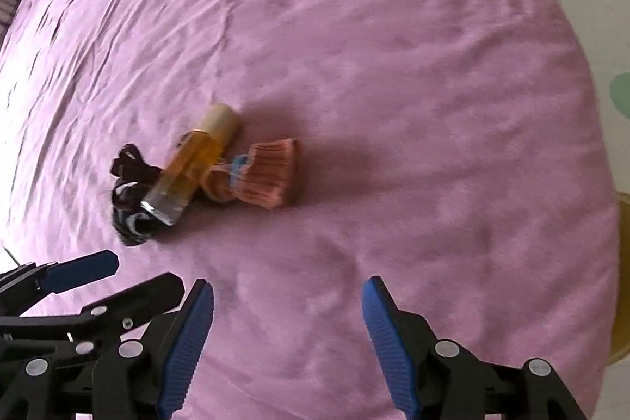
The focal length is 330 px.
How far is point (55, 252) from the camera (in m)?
0.452
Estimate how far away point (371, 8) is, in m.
0.280
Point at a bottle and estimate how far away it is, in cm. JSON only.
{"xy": [202, 148], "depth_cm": 29.4}
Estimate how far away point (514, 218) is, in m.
0.208
